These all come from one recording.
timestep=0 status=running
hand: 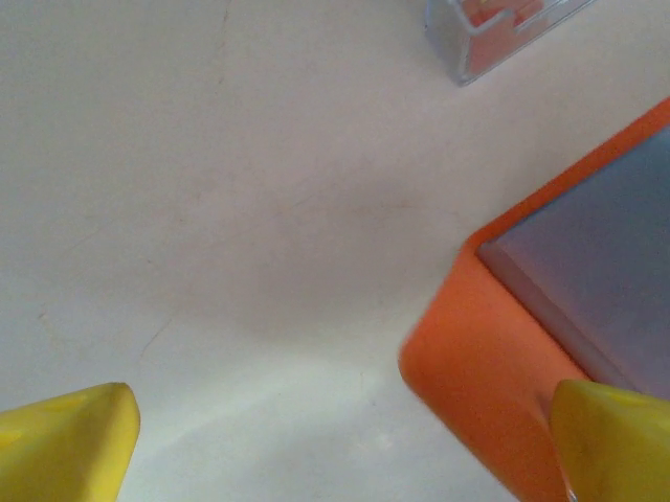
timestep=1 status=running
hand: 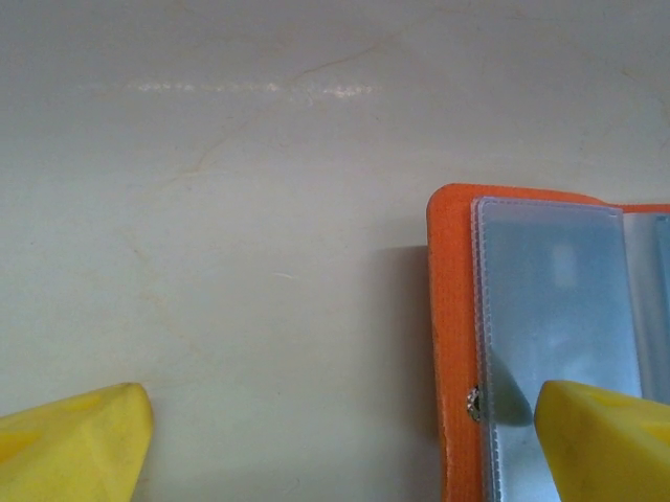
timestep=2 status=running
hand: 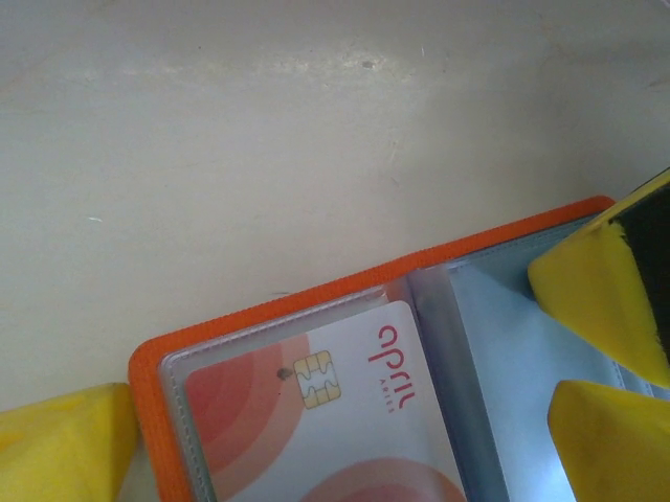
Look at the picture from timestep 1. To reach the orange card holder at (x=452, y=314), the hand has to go right.
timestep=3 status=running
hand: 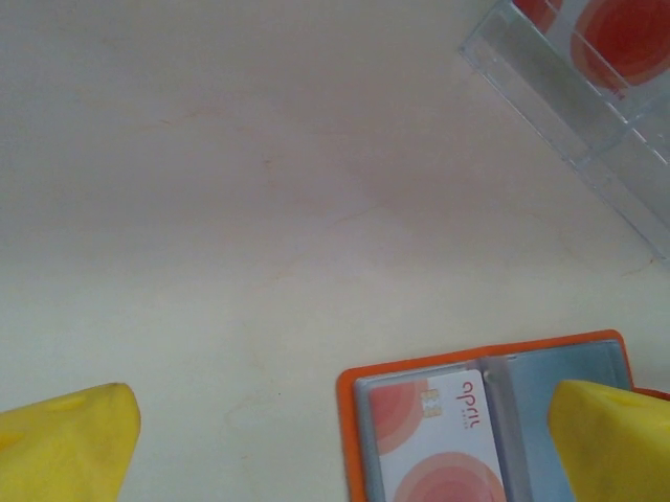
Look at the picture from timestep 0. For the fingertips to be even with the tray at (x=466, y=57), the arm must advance 7.2 cm.
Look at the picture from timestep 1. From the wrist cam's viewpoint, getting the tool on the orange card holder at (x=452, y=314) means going up.
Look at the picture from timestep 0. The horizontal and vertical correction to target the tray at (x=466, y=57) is 3.9 cm right and 7.1 cm up.
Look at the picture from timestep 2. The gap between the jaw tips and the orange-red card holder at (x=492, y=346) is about 4.5 cm.
